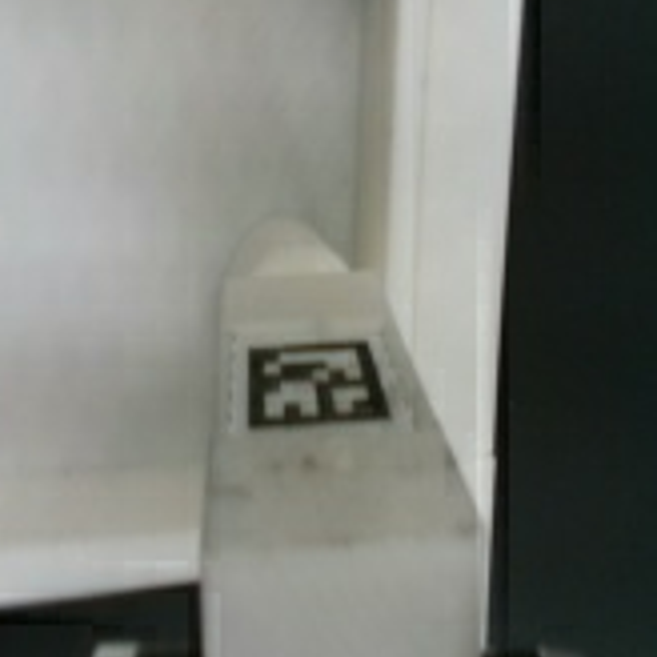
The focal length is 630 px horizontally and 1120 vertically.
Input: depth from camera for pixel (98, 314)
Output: Its depth is about 15.0 centimeters.
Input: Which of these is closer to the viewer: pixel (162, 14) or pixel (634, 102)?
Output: The nearer one is pixel (162, 14).
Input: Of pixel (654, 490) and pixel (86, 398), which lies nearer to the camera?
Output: Going with pixel (86, 398).
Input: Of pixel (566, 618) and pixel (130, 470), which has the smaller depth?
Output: Pretty sure it's pixel (130, 470).
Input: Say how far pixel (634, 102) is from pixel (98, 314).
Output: They're about 14.6 centimeters apart.
